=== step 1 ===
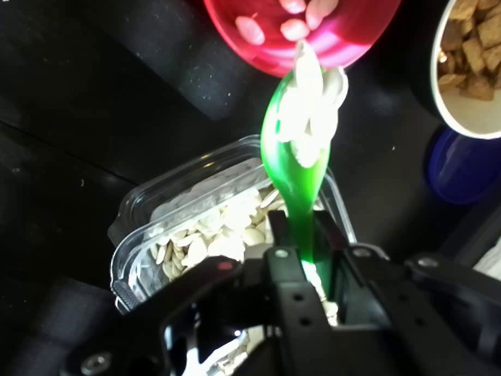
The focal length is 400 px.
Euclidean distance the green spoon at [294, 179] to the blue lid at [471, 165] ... 27 cm
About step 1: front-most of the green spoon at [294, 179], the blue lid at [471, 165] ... the green spoon
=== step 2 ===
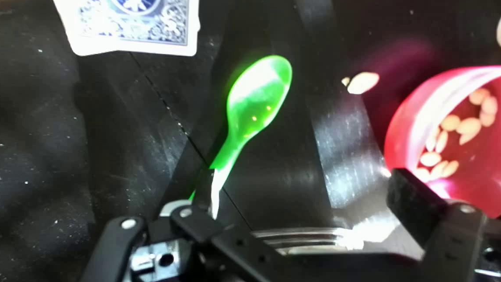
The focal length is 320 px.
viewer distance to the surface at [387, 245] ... 30 cm
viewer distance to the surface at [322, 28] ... 19 cm
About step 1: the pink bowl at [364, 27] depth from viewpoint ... 25 cm
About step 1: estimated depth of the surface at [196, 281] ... 11 cm
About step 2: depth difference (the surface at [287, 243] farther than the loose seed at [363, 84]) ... 4 cm
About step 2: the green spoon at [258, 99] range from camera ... 20 cm
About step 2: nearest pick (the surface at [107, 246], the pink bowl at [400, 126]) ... the surface at [107, 246]
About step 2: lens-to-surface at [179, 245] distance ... 11 cm
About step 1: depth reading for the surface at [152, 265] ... 26 cm
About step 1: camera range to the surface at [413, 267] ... 12 cm
